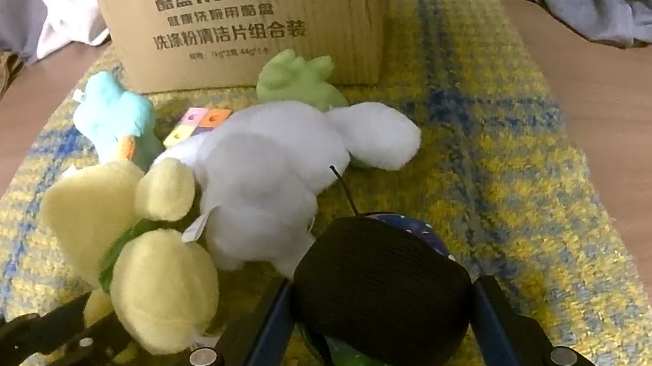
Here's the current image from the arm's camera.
Operator: distance camera the green toy at (296, 78)
Answer in centimetres. Roughly is fine. Spell it out.
Robot: Twenty-two centimetres
